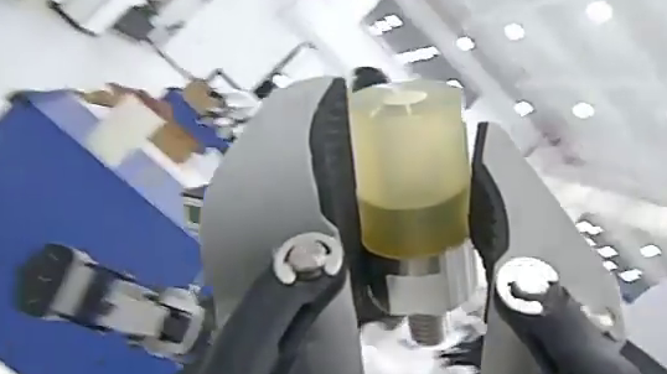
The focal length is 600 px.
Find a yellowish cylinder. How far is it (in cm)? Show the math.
Position in the image: (410, 143)
Opposite edges: (404, 83), (420, 257)
Span in the image = √((420 - 404)² + (257 - 83)²) = 175 px
Physical span ≈ 3.7 cm
Depth = focal length · physical span / span in the image = 600 · 3.7 / 175 = 12.7 cm
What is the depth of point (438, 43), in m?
7.42
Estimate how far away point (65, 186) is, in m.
1.01
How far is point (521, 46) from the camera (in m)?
6.76
